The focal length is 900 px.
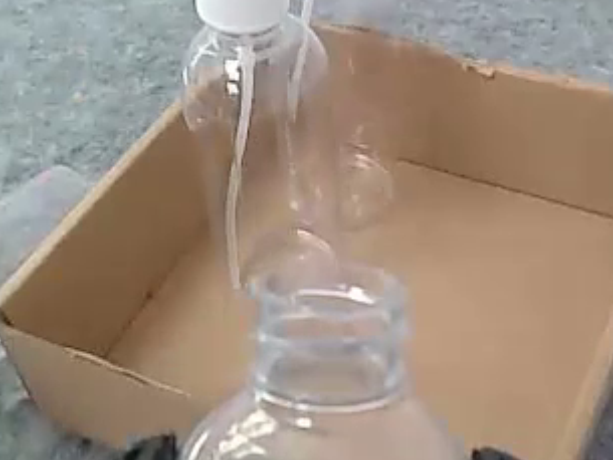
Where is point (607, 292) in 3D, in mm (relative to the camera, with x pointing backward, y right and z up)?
(-290, 98, -20)

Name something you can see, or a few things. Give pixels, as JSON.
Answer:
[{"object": "open bottle", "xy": [320, 382]}]

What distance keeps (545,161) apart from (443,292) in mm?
61

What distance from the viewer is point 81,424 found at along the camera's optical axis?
0.862ft

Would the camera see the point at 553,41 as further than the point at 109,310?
Yes

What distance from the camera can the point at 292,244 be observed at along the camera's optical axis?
0.315m

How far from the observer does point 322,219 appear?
320 mm

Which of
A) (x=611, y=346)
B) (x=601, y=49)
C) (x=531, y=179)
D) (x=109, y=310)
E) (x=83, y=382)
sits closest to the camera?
(x=611, y=346)

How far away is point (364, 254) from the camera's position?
1.020ft

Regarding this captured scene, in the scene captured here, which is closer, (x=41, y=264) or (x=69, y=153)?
(x=41, y=264)

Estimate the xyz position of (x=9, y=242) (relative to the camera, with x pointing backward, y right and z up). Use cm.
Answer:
(-32.9, -10.6, -0.5)

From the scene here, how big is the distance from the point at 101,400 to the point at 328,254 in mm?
100

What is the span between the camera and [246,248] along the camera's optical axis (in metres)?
0.311

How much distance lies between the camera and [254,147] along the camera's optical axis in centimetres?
26.8

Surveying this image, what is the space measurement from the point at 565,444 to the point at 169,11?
0.310 meters

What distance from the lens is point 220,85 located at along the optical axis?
244mm

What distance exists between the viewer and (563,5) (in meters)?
0.417
